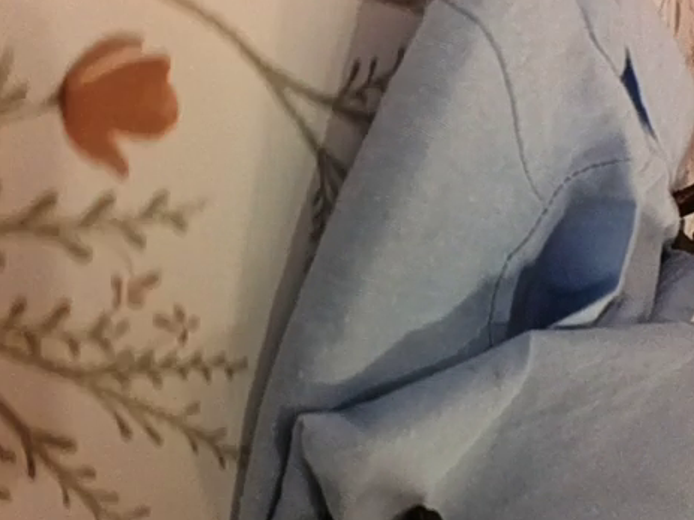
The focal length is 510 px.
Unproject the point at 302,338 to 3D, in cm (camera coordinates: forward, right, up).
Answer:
(7.5, -0.7, -1.2)

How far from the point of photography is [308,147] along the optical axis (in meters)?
0.074

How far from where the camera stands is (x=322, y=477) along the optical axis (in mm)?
73

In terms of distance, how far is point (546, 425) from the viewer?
3.98 inches

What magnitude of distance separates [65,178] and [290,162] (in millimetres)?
32

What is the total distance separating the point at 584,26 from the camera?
93mm

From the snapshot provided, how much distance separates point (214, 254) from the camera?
6.7 centimetres

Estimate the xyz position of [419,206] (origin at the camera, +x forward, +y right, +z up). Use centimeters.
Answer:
(7.8, 1.1, 0.8)

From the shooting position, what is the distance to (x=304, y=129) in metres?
0.073

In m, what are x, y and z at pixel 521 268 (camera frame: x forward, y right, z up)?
(0.103, 0.037, -0.002)

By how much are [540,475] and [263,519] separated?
6.1cm

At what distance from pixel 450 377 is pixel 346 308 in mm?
27

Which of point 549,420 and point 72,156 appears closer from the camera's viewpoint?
point 72,156

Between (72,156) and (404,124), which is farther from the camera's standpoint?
(404,124)

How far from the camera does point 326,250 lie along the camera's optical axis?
7.6 cm

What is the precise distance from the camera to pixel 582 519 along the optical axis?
0.315 ft

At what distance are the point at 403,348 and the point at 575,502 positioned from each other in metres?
0.058

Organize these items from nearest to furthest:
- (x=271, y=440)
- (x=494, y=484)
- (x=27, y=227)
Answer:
1. (x=27, y=227)
2. (x=271, y=440)
3. (x=494, y=484)

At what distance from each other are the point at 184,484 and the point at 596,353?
0.091 metres

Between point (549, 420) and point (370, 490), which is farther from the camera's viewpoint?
point (549, 420)

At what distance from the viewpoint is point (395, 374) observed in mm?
86

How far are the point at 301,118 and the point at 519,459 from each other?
8.0 centimetres

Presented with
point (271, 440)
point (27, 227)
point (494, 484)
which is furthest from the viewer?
point (494, 484)
